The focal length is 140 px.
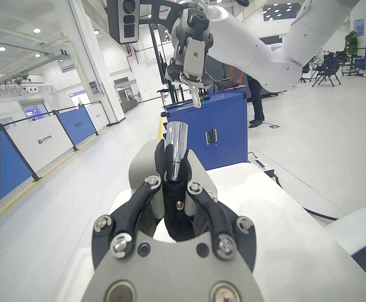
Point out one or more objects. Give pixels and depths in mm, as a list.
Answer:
- lock (177, 143): 117 mm

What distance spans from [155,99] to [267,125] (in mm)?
5749

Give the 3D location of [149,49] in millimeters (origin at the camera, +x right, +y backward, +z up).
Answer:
(-1163, -6059, 4744)

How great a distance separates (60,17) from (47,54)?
1331 mm

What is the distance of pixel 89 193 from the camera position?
5.754 ft

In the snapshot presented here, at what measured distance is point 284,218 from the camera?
0.334m

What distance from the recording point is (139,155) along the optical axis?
0.346ft

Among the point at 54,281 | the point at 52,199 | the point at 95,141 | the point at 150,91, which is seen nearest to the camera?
the point at 54,281

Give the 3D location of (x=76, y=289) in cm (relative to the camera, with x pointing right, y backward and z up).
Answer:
(-21.3, -26.3, -29.4)

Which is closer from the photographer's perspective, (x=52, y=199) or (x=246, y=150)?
(x=246, y=150)

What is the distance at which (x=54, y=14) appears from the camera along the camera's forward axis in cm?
325.2

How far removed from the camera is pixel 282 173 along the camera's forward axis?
1358mm

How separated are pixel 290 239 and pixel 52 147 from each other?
4312 millimetres

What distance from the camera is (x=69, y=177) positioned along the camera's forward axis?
233.1 centimetres

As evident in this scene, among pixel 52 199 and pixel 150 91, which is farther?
pixel 150 91

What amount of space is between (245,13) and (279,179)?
7375 mm

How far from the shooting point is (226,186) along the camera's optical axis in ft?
1.587

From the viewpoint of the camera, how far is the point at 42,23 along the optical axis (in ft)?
10.717
